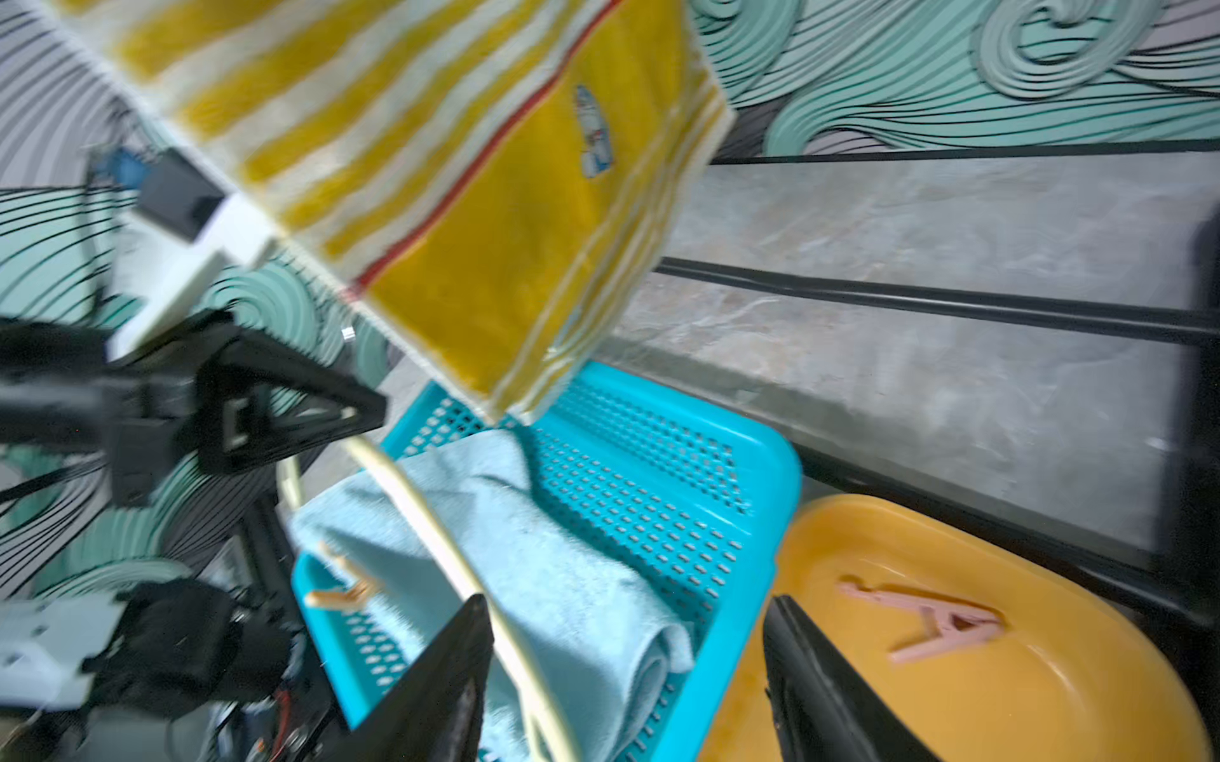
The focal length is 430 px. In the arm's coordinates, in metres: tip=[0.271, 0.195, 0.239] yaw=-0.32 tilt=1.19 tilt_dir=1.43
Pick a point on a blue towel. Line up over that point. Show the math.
Blue towel: pixel (607, 636)
Going straight down, the gripper lands at: (777, 710)
Gap right in the picture ≈ -0.100 m
Gap up in the picture ≈ 0.038 m
Picture right, in the arm's axes = (cos(yaw), sin(yaw)) = (cos(-0.32), sin(-0.32)) = (0.949, -0.315)
Picture up, in the arm's axes = (-sin(yaw), cos(yaw)) = (0.315, 0.949)
Move = gap right · picture right + gap up · picture up = -0.100 · (0.949, -0.315) + 0.038 · (0.315, 0.949) = (-0.083, 0.068) m
Target = tip + move = (0.271, 0.195) + (-0.083, 0.068) = (0.188, 0.263) m
Distance to move = √((-0.083)² + 0.068²) = 0.107 m
Lined up already (within 0.02 m)? 0.107 ≥ 0.02, so no
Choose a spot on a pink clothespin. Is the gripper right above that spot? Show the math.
Pink clothespin: pixel (968, 625)
Going straight down, the gripper lands at: (777, 710)
Gap right in the picture ≈ 0.112 m
Gap up in the picture ≈ 0.034 m
Picture right, in the arm's axes = (cos(yaw), sin(yaw)) = (cos(-0.32), sin(-0.32)) = (0.949, -0.315)
Picture up, in the arm's axes = (-sin(yaw), cos(yaw)) = (0.315, 0.949)
Move = gap right · picture right + gap up · picture up = 0.112 · (0.949, -0.315) + 0.034 · (0.315, 0.949) = (0.117, -0.003) m
Target = tip + move = (0.271, 0.195) + (0.117, -0.003) = (0.388, 0.192) m
Distance to move = √(0.117² + (-0.003)²) = 0.117 m
Lined up (within 0.02 m)? 0.117 ≥ 0.02, so no
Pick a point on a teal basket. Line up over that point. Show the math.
Teal basket: pixel (671, 480)
Going straight down, the gripper lands at: (777, 710)
Gap right in the picture ≈ -0.051 m
Gap up in the picture ≈ 0.144 m
Picture right, in the arm's axes = (cos(yaw), sin(yaw)) = (cos(-0.32), sin(-0.32)) = (0.949, -0.315)
Picture up, in the arm's axes = (-sin(yaw), cos(yaw)) = (0.315, 0.949)
Move = gap right · picture right + gap up · picture up = -0.051 · (0.949, -0.315) + 0.144 · (0.315, 0.949) = (-0.003, 0.153) m
Target = tip + move = (0.271, 0.195) + (-0.003, 0.153) = (0.268, 0.348) m
Distance to move = √((-0.003)² + 0.153²) = 0.153 m
Lined up already (within 0.02 m)? 0.153 ≥ 0.02, so no
